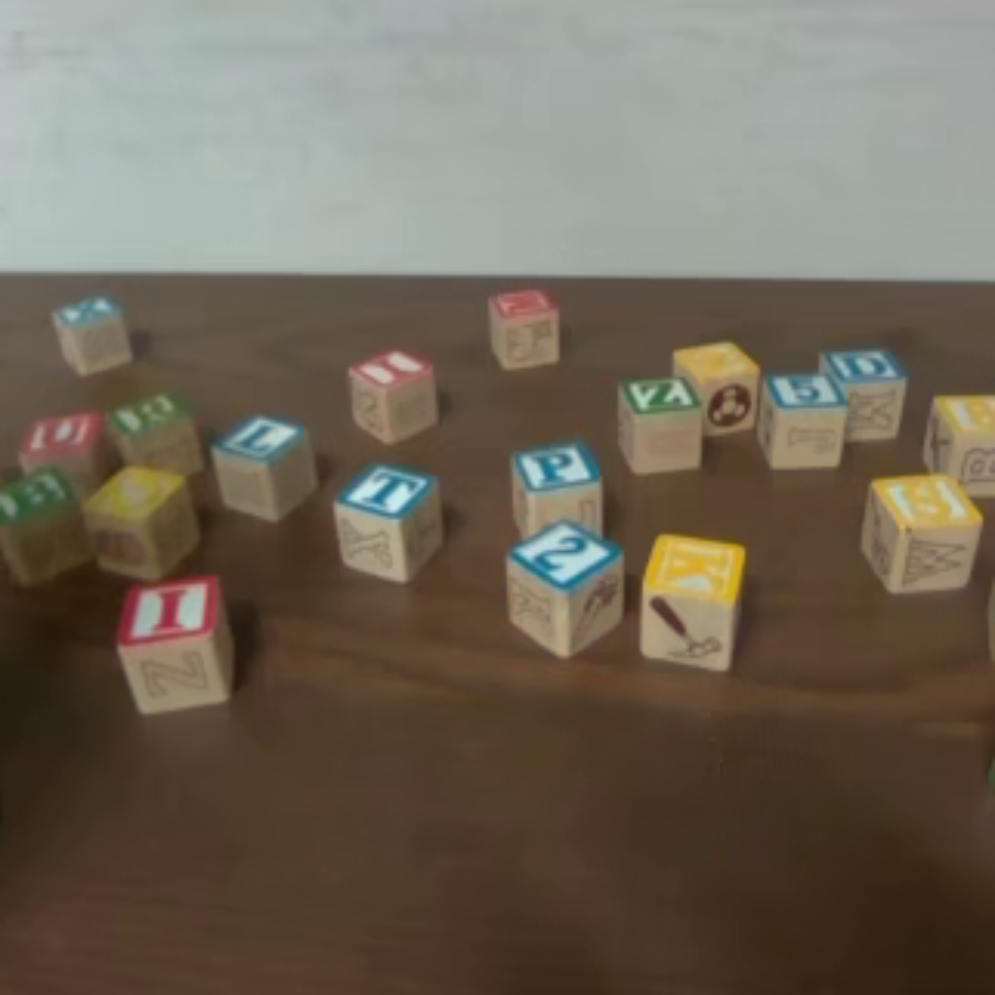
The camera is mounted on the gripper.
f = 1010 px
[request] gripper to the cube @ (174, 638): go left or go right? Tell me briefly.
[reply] Left, as far as I can tell.
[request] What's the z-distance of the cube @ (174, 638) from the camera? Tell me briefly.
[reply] About 12.5 inches from the camera.
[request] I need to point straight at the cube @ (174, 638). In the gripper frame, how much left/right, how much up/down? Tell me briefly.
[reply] Shift 4.0 inches left and 4.7 inches down.
